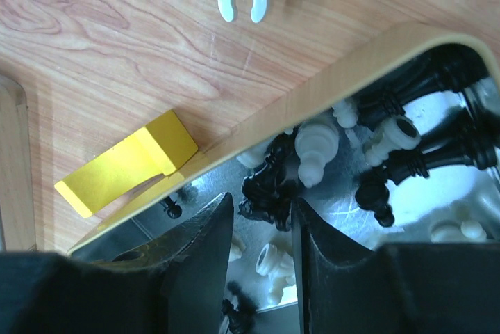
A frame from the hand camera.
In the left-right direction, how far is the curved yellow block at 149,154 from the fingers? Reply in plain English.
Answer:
Estimate: 5.6 centimetres to the left.
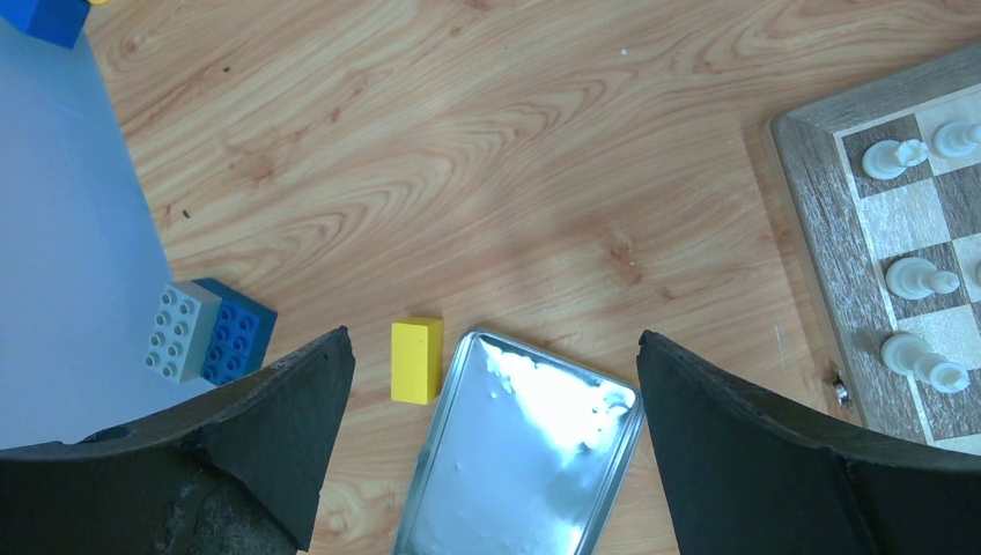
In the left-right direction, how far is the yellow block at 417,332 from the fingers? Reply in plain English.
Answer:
Estimate: 4.9 centimetres to the left.
